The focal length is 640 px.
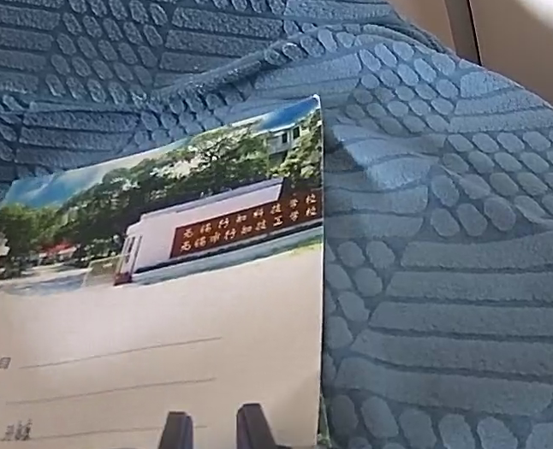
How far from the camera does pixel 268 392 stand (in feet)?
0.576

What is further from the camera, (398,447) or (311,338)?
(311,338)

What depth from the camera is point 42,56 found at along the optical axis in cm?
30.3

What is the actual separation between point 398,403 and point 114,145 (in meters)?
0.219

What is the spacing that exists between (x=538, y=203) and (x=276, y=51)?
0.164 metres

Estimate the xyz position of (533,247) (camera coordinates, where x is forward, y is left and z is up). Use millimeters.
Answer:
(188, -81, -6)

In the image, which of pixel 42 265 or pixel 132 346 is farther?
pixel 42 265

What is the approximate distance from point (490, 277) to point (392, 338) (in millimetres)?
36

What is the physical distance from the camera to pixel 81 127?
32.9cm

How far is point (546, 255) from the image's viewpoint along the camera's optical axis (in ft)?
0.603

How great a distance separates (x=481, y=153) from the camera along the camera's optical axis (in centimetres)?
22.9

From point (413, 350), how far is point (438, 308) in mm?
16

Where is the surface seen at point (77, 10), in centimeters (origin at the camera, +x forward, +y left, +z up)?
(30.5, 10.1, 11.3)

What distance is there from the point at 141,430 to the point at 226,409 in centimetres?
2.5

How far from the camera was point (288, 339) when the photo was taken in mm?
192

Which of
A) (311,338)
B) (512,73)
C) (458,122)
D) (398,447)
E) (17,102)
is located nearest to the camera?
(398,447)

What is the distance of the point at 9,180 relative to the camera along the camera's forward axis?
336mm

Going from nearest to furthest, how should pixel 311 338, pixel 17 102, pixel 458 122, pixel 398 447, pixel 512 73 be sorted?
1. pixel 398 447
2. pixel 311 338
3. pixel 458 122
4. pixel 17 102
5. pixel 512 73

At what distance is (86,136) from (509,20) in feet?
0.929

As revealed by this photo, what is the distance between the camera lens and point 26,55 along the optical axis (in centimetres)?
30.0

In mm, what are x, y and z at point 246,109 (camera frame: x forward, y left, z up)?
(306, 14, 56)

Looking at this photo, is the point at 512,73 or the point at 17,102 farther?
the point at 512,73

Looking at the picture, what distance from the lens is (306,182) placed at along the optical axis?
0.249 meters
